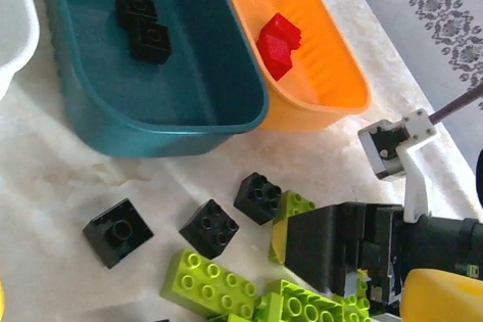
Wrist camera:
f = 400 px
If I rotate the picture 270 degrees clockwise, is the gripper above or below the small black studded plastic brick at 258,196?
below
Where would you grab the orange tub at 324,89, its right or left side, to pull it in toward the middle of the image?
left
